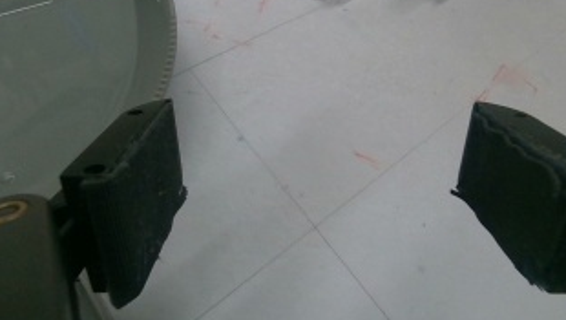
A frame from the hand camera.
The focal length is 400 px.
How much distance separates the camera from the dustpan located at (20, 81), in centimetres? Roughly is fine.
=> Depth: 17 centimetres.
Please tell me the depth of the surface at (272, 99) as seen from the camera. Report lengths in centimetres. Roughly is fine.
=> Close to 18 centimetres.
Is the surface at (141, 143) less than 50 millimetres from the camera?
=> no
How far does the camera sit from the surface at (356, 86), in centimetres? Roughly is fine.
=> The camera is 20 centimetres from the surface at (356, 86).
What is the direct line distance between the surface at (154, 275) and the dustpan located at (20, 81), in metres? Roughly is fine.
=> Around 0.10 metres.
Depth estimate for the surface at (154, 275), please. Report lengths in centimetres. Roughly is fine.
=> I'd estimate 14 centimetres.
